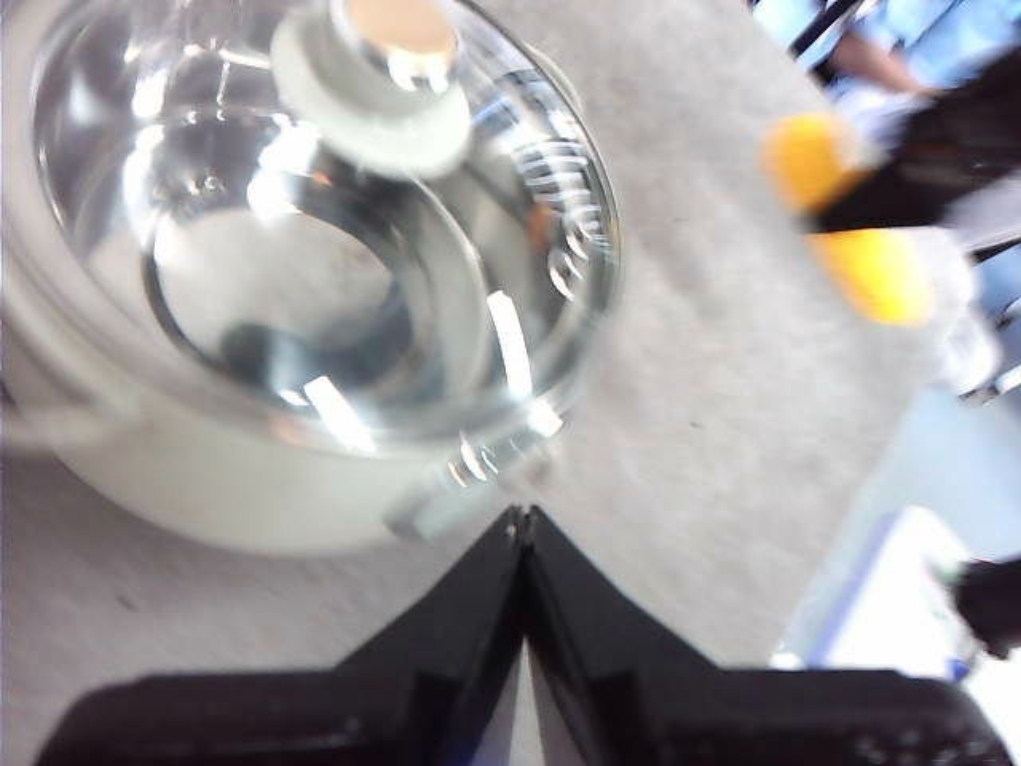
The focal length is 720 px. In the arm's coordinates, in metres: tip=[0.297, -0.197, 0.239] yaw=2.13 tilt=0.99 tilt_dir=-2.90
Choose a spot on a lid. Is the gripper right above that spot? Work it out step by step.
Lid: pixel (331, 214)
Where the gripper would land: (292, 708)
Offset right in the image: about -0.028 m, ignoring height (the point only appears right of the landing spot because of the viewpoint)
Offset up in the image: about 0.224 m
Image right, in the arm's axes = (cos(yaw), sin(yaw)) = (cos(2.13), sin(2.13)) = (-0.531, 0.848)
Image up, in the arm's axes = (-sin(yaw), cos(yaw)) = (-0.848, -0.531)
Move = offset right * image right + offset up * image up = -0.028 * (-0.531, 0.848) + 0.224 * (-0.848, -0.531) = (-0.175, -0.143) m
Target = tip + move = (0.297, -0.197) + (-0.175, -0.143) = (0.122, -0.340) m
Length of the move = sqrt((-0.175)^2 + (-0.143)^2) = 0.226 m
Lined up (within 0.02 m)? 0.226 >= 0.02, so no
